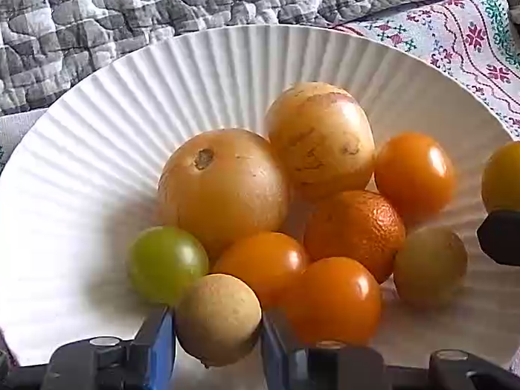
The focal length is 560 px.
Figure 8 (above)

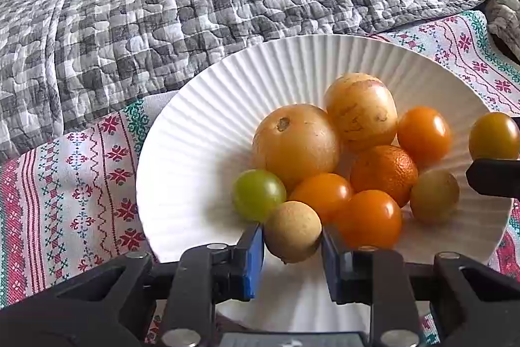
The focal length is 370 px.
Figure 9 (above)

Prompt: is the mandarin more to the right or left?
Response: right

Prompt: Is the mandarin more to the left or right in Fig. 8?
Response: right

